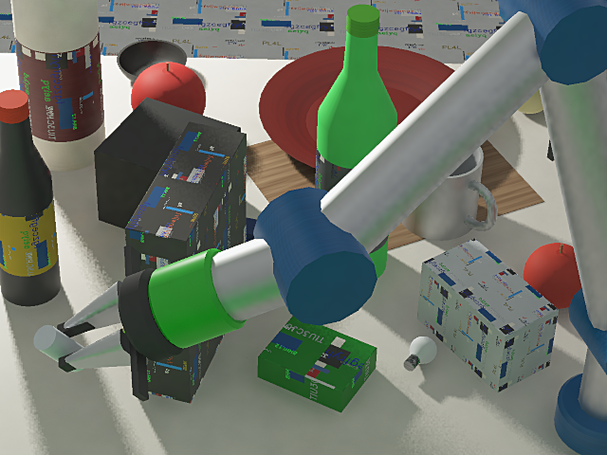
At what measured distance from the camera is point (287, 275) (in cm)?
119.1

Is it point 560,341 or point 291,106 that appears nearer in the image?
point 560,341

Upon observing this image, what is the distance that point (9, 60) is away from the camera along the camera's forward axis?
202.6 centimetres

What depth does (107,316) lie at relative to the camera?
1.294m

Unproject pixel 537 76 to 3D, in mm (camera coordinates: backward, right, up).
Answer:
(-1241, 168, 109)

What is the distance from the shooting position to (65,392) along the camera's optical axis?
1.616m

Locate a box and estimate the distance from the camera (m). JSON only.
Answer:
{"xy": [487, 314], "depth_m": 1.602}

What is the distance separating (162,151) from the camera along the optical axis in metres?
1.749

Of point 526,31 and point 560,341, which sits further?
point 560,341

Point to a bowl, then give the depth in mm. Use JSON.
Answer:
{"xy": [148, 56], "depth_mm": 2021}

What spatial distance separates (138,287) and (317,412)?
0.398m

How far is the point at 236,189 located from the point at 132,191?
18.6 centimetres

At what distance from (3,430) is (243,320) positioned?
0.412 m

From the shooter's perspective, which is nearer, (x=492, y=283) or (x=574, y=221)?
(x=574, y=221)

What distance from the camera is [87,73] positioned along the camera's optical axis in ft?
5.917

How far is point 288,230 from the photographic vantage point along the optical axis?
120.8cm

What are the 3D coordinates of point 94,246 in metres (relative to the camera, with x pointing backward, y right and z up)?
(-1.775, -0.215, -0.020)

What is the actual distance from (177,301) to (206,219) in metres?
0.297

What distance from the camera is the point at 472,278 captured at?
164.0 cm
